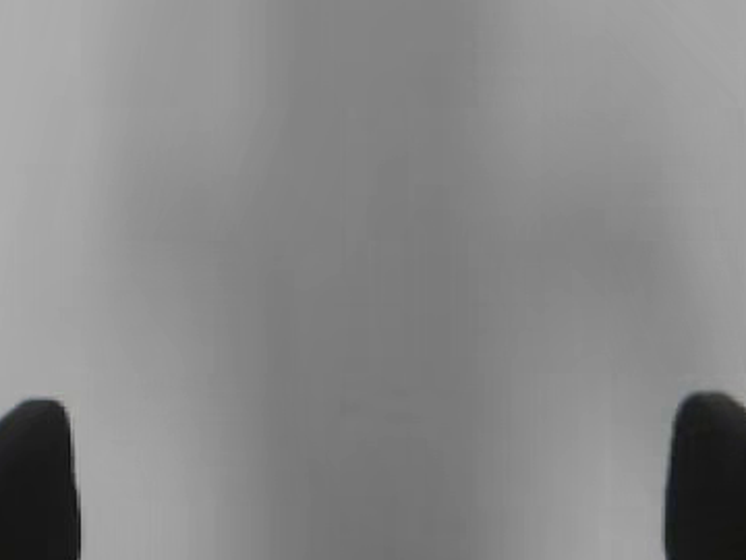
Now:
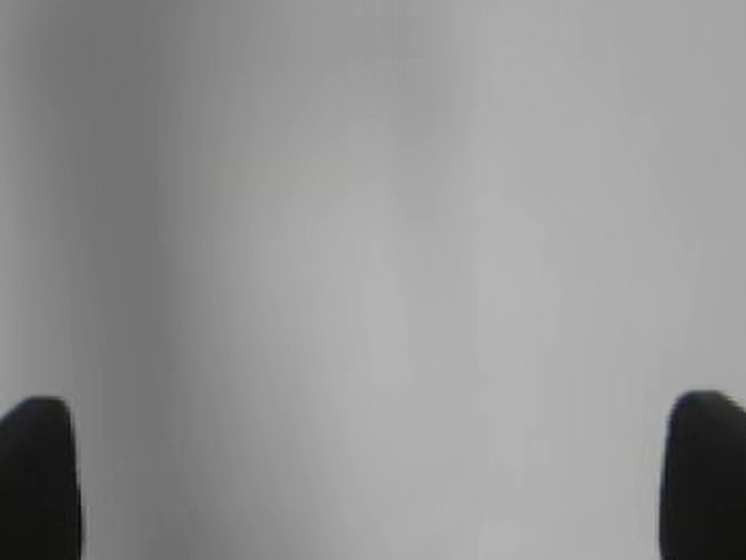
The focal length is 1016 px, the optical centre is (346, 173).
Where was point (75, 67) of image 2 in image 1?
out of view
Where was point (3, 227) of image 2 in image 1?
out of view
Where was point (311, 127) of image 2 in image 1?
out of view
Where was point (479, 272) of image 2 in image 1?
out of view
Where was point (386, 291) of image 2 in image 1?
out of view
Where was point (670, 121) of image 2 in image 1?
out of view
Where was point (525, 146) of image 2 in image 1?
out of view
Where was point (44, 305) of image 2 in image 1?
out of view
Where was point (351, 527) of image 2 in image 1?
out of view
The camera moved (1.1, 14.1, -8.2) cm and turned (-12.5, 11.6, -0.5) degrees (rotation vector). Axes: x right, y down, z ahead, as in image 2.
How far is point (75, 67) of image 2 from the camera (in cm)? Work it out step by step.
In image 1: out of view, so can't triangulate
Estimated depth: about 33.3 cm
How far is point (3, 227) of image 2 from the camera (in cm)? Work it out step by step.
In image 1: out of view, so can't triangulate
Estimated depth: about 34.2 cm
